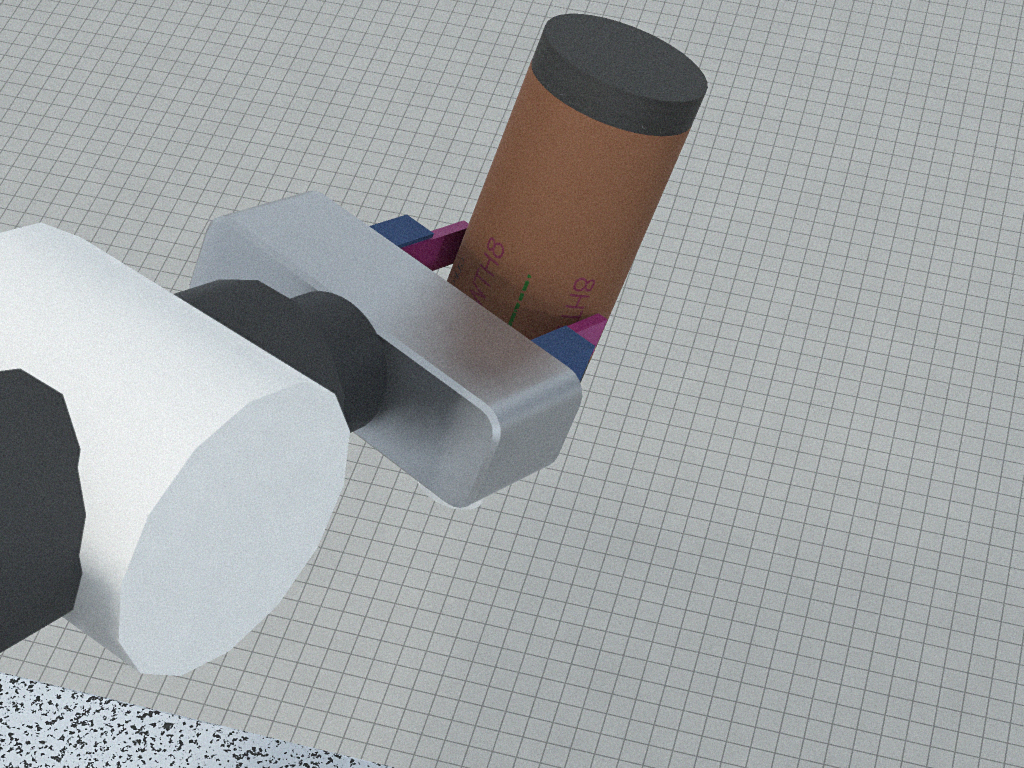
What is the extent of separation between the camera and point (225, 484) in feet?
2.18

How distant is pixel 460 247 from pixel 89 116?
1.92 m

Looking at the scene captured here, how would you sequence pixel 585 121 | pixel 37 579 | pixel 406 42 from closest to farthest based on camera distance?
1. pixel 37 579
2. pixel 585 121
3. pixel 406 42

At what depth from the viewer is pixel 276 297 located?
0.74m

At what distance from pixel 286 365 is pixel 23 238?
94 mm

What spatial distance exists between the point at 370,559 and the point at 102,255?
1564mm

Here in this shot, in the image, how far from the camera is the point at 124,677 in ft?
7.12

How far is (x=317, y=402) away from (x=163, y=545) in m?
0.07

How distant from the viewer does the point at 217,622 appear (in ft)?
2.30

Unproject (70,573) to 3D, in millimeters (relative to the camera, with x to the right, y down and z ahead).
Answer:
(-129, 55, 649)

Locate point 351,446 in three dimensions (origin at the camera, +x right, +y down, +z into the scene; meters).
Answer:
(-0.171, 0.067, 2.369)

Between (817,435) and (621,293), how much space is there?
294mm

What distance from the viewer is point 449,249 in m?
0.90

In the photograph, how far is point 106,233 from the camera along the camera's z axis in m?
2.59

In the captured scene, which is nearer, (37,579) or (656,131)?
(37,579)

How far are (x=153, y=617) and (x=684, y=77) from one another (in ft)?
1.02

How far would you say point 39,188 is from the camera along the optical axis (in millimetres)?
2637

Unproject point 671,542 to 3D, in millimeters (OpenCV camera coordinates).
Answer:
(164, 163, 2284)

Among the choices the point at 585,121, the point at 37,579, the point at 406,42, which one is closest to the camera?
the point at 37,579

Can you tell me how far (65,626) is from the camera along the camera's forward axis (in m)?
2.21

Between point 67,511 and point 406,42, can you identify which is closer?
point 67,511

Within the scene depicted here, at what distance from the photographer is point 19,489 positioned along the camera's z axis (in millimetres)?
633
